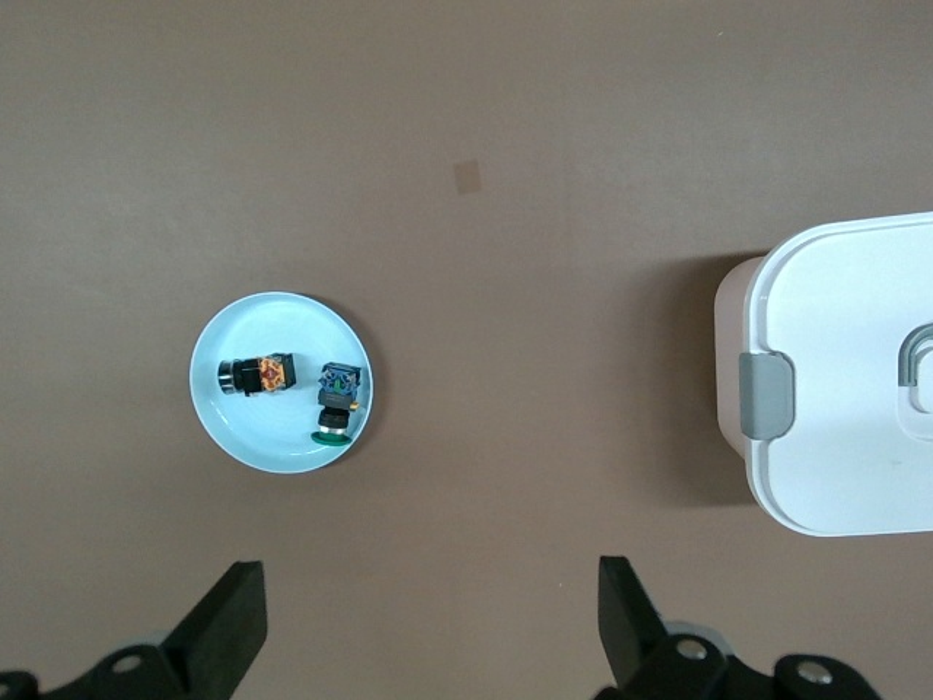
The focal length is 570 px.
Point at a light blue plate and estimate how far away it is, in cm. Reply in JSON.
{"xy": [264, 429], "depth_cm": 58.7}
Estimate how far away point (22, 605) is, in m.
0.632
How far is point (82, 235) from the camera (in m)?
0.567
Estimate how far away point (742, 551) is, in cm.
59.0
